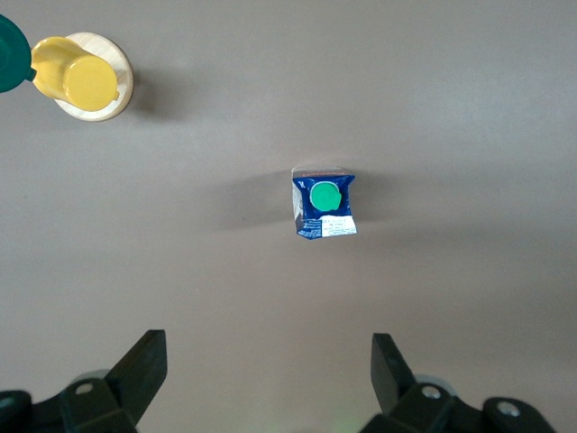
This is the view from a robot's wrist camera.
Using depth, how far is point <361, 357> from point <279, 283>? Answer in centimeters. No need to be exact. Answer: about 21 cm
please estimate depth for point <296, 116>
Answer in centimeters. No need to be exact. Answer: about 57 cm
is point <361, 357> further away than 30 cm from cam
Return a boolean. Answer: true
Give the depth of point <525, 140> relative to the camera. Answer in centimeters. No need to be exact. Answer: about 57 cm
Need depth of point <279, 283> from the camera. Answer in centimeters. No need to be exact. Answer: about 62 cm
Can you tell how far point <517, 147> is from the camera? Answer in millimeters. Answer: about 573 mm
